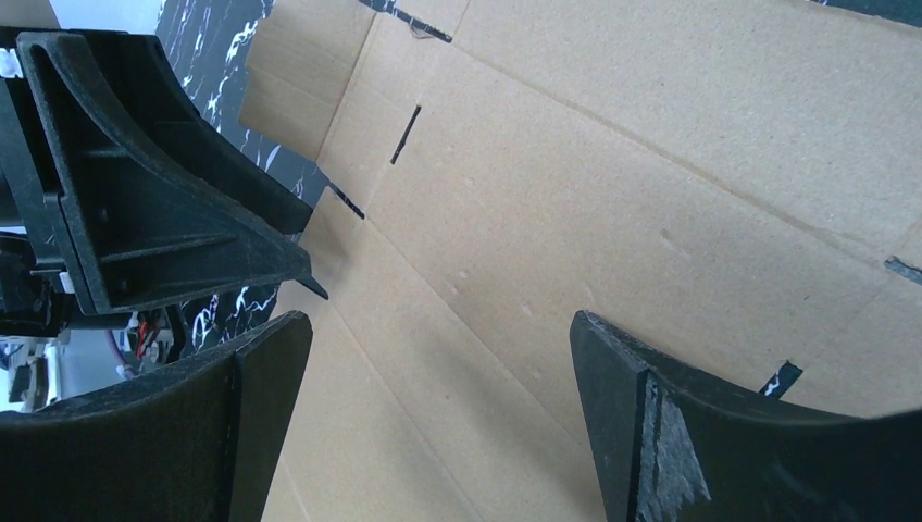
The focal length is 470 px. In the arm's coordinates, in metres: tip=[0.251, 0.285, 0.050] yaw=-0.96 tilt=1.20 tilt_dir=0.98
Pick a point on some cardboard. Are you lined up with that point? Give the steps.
Cardboard: pixel (651, 173)
Where the gripper would land, going straight down: (502, 325)
Gap right in the picture ≈ 0.058 m
Gap up in the picture ≈ 0.043 m
Picture right, in the arm's axes = (cos(yaw), sin(yaw)) = (cos(-0.96), sin(-0.96)) = (0.574, -0.819)
Picture up, in the arm's axes = (-sin(yaw), cos(yaw)) = (0.819, 0.574)
Move = gap right * picture right + gap up * picture up = 0.058 * (0.574, -0.819) + 0.043 * (0.819, 0.574) = (0.069, -0.023) m
Target = tip + move = (0.251, 0.285) + (0.069, -0.023) = (0.320, 0.262) m
Length of the move = sqrt(0.069^2 + (-0.023)^2) = 0.073 m
Lined up (within 0.02 m)? 0.073 >= 0.02, so no
